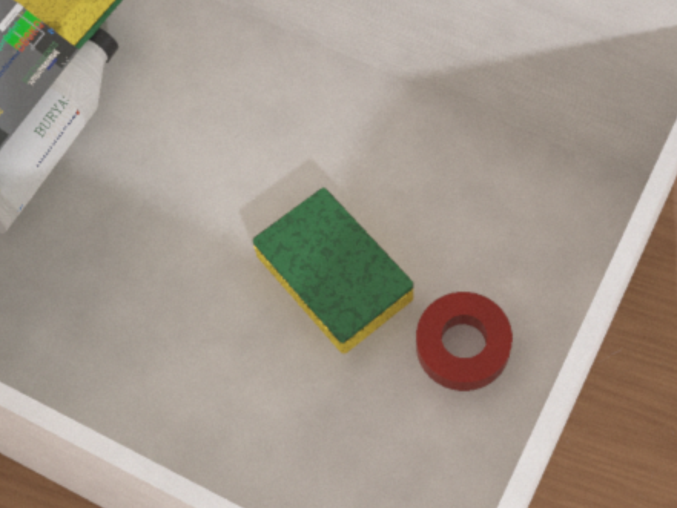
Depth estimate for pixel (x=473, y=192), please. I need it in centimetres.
88.5 centimeters or so.
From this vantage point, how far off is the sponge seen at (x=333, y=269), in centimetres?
83.4 centimeters from the camera.
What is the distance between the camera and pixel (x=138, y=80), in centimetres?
That's 94.3 centimeters.
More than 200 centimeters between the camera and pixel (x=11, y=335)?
no
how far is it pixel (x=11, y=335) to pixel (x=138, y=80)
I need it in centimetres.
It's about 22.5 centimeters.
